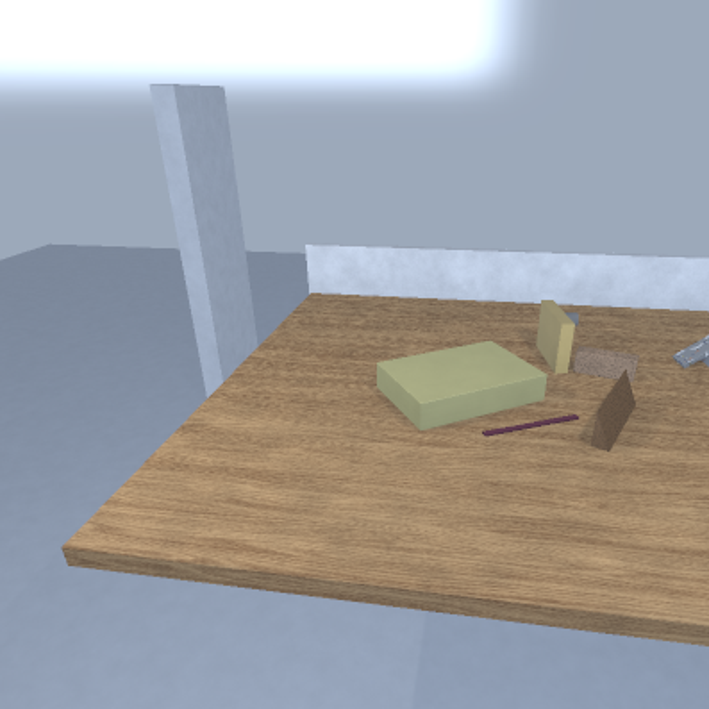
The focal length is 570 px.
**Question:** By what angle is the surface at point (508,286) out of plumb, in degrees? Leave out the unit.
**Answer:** 0

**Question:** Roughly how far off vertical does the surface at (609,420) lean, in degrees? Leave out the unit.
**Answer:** 24

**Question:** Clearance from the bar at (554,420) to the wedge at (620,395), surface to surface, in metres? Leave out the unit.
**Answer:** 0.036

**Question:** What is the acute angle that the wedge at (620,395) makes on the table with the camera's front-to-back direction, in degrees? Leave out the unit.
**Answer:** 37

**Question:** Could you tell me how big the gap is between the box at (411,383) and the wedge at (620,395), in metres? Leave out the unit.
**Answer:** 0.100

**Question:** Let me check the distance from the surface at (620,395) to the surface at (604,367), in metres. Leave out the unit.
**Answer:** 0.140

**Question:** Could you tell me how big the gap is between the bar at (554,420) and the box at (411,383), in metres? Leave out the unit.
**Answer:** 0.043

